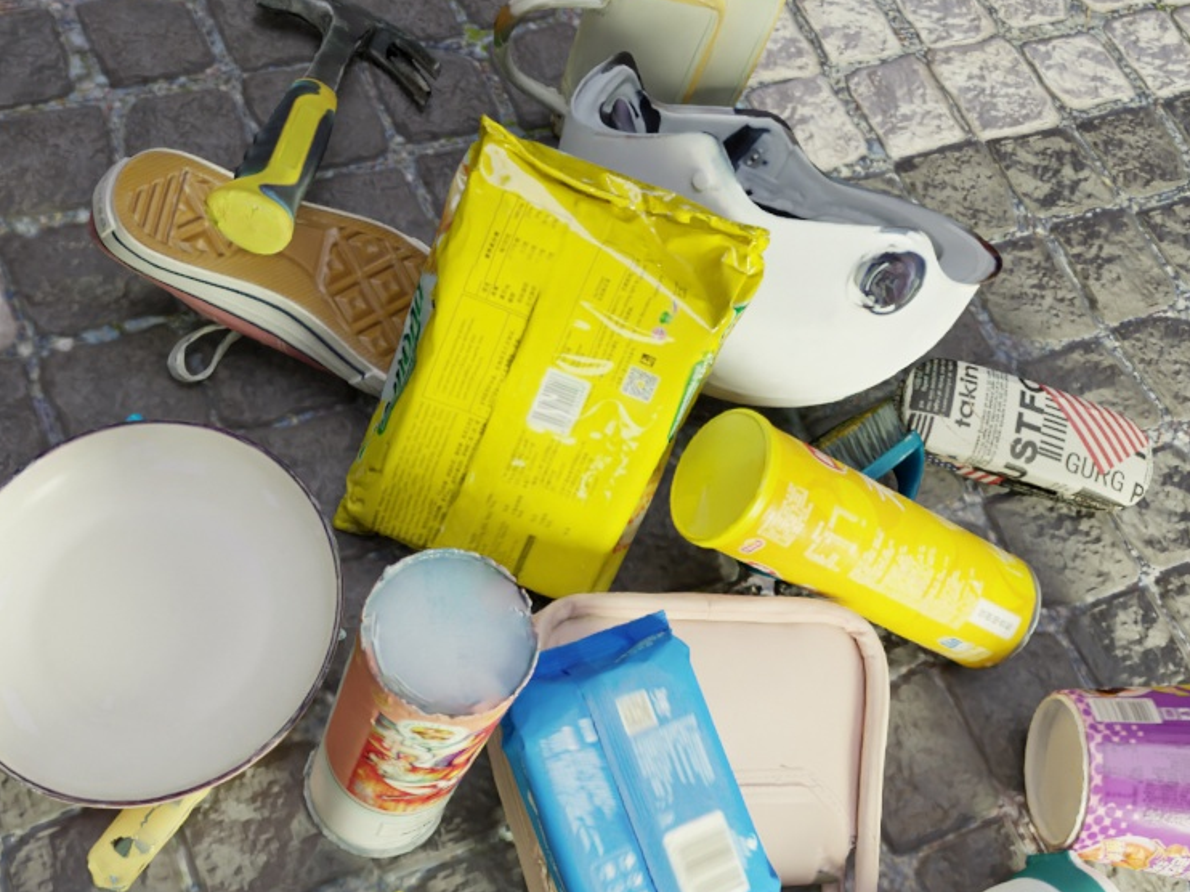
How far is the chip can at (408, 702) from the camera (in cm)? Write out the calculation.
Opposite edges: (490, 558), (344, 850)
Actual span across the view ~ 14.2 cm
Span in the image = sqrt((490 - 344)**2 + (850 - 558)**2) = 326 px
Focal length ~ 1470 px
Depth = focal length * actual span / span in the image = 1470 * 14.2 / 326 = 64.0 cm
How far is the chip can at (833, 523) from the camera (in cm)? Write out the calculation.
Opposite edges: (680, 456), (1031, 631)
Actual span across the view ~ 20.6 cm
Span in the image = sqrt((1031 - 680)**2 + (631 - 456)**2) = 392 px
Depth = focal length * actual span / span in the image = 1470 * 20.6 / 392 = 77.3 cm
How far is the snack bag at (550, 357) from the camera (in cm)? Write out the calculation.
Opposite edges: (572, 155), (411, 549)
Actual span across the view ~ 21.4 cm
Span in the image = sqrt((572 - 411)**2 + (549 - 155)**2) = 426 px
Depth = focal length * actual span / span in the image = 1470 * 21.4 / 426 = 73.8 cm
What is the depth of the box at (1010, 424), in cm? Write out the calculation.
Opposite edges: (899, 397), (1152, 475)
Actual span across the view ~ 16.1 cm
Span in the image = sqrt((1152 - 899)**2 + (475 - 397)**2) = 265 px
Depth = focal length * actual span / span in the image = 1470 * 16.1 / 265 = 89.3 cm
